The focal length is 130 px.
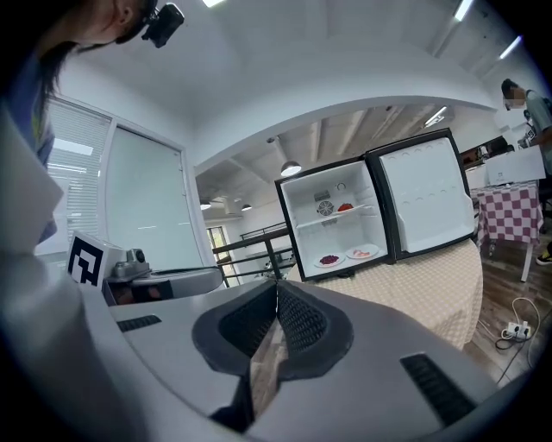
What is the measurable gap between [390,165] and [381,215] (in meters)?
0.20

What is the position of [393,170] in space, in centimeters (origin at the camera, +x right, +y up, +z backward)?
(44.1, 18.0, -38.2)

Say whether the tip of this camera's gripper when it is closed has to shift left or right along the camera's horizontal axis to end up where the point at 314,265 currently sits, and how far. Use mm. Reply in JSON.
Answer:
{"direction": "right", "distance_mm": 184}

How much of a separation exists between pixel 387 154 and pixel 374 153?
0.05m

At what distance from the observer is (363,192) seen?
54.9 cm

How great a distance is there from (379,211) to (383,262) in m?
0.23

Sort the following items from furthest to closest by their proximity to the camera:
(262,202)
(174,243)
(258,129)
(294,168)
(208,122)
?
(262,202) > (294,168) > (208,122) > (258,129) > (174,243)

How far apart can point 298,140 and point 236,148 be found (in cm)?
305.9

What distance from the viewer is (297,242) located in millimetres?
544

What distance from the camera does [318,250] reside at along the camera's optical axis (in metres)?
0.72

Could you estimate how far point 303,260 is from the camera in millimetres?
545

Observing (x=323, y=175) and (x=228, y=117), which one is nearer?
(x=323, y=175)

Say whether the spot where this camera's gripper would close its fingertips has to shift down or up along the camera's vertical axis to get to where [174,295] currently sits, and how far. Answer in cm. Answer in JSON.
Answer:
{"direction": "down", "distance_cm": 2.8}

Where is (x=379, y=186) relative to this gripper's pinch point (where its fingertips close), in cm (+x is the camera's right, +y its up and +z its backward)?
(40.7, 17.8, -31.9)

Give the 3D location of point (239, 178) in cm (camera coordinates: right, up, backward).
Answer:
(-137.1, 142.7, -448.3)

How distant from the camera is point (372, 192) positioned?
0.48m

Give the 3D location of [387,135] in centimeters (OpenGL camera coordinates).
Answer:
(392.8, 292.4, -335.7)

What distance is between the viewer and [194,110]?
66.55 inches

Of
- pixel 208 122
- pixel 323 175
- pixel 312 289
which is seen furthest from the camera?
pixel 208 122

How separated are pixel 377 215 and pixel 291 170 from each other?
2.81m

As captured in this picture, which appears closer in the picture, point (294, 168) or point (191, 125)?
point (191, 125)

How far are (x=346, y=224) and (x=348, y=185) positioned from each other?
22.4 centimetres

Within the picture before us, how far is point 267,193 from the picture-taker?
4.44 meters

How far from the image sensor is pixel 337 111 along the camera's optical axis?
128.4 cm

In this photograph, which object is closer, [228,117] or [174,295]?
[174,295]

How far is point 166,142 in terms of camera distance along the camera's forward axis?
3.928 ft

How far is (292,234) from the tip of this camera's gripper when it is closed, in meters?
0.45
